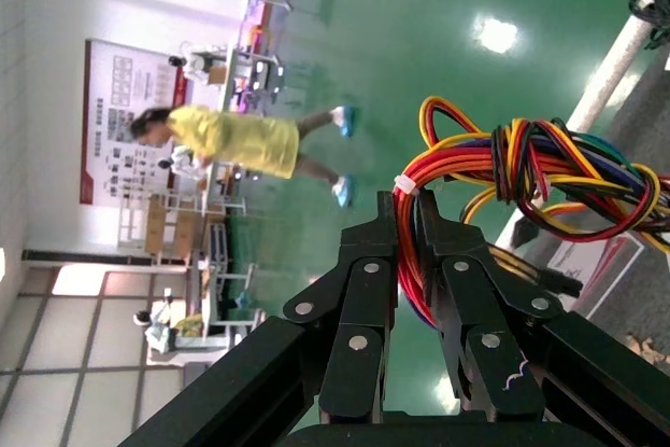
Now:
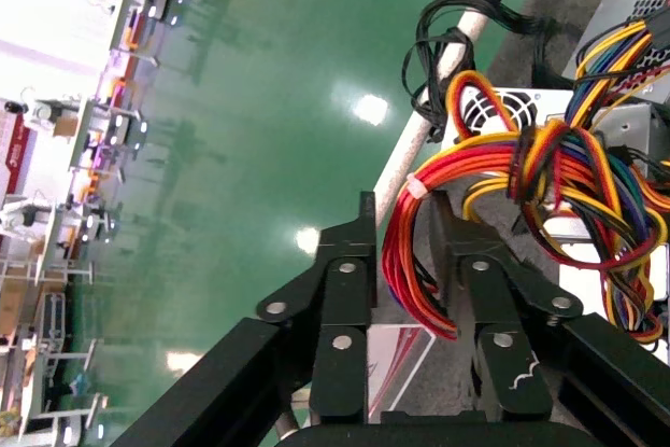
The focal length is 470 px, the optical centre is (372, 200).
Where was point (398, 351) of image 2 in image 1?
[602, 260]
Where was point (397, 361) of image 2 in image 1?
[599, 270]
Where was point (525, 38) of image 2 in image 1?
out of view
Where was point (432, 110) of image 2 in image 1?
[659, 11]
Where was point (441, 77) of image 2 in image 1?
out of view
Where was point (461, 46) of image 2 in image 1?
out of view
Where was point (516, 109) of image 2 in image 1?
out of view
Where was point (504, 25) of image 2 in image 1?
out of view
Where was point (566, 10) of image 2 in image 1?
out of view
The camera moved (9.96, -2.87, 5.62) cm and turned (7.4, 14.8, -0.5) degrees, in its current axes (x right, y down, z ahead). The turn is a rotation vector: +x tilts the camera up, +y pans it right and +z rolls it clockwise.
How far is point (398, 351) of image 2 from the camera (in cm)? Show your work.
Same point in image 1: (602, 260)
Lens distortion: small
With the camera's turn undone = (602, 260) rotated by (-7.4, -14.8, 0.5) degrees = (468, 317)
Disparity in x = 468 - 398 = 70 px
Pixels from centre = 468 - 372 = 96 px
Depth = (focal length × move right - pixels from centre × move ahead) / disparity = (470 × 9.96 - 96 × 5.62) / 70 = (4681.2 - 539.52) / 70 = 4141.68 / 70 = 59.2 cm
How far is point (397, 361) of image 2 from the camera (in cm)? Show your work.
Same point in image 1: (599, 270)
Lens distortion: small
With the camera's turn undone = (599, 270) rotated by (-7.4, -14.8, 0.5) degrees = (466, 327)
Disparity in x = 466 - 397 = 69 px
Pixels from centre = 466 - 372 = 94 px
Depth = (focal length × move right - pixels from centre × move ahead) / disparity = (470 × 9.96 - 94 × 5.62) / 69 = (4681.2 - 528.28) / 69 = 4152.92 / 69 = 60.2 cm
